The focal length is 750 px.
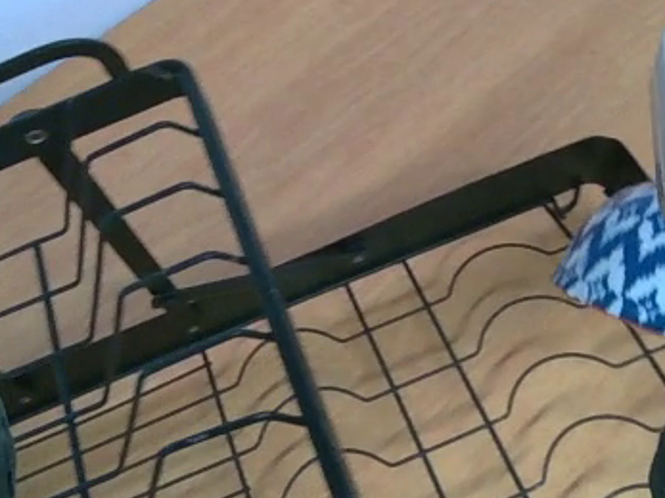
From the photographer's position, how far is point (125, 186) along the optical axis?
51.3 cm

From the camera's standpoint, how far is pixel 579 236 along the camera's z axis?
264 millimetres

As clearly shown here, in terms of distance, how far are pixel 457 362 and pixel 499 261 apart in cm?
6.3

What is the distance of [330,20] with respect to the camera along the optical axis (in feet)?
1.81

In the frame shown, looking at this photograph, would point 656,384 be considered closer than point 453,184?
Yes

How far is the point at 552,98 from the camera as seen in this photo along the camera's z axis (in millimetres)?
493

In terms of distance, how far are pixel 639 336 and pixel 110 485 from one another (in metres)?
0.30

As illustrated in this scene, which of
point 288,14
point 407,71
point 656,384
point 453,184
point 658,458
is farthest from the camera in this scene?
point 288,14

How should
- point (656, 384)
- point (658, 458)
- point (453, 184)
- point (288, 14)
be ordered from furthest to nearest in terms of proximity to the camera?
1. point (288, 14)
2. point (453, 184)
3. point (656, 384)
4. point (658, 458)

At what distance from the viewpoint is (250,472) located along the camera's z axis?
1.360 ft

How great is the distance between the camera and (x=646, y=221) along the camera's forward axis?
233mm

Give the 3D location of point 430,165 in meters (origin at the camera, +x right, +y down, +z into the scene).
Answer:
(0.063, -0.055, 0.486)

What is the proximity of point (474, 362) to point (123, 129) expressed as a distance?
29.5 cm

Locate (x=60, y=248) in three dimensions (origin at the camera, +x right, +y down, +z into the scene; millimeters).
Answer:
(-181, -1, 498)

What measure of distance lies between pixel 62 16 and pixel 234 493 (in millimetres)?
370

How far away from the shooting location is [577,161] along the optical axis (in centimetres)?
41.0

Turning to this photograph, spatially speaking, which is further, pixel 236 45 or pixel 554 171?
pixel 236 45

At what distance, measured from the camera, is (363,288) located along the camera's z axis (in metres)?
0.44

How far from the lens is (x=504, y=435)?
0.41 metres

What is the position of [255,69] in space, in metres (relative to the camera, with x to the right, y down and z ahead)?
(-0.056, -0.132, 0.540)

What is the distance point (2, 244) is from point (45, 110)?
0.31 metres

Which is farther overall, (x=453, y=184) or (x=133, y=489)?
(x=453, y=184)

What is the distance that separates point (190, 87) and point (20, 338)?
0.31 meters
